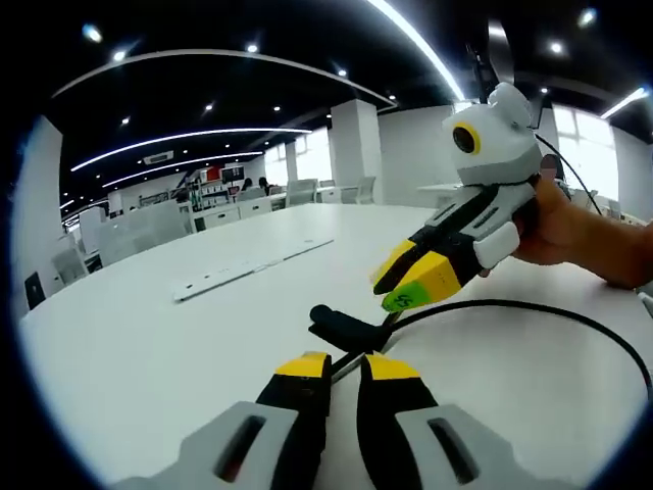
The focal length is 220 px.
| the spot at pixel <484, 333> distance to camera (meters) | 0.139 |
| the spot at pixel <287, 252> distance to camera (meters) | 0.379 |
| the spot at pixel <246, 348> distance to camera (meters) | 0.153 |
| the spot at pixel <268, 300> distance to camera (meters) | 0.228 |
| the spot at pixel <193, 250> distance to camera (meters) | 0.475 |
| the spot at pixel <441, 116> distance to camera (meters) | 3.818 |
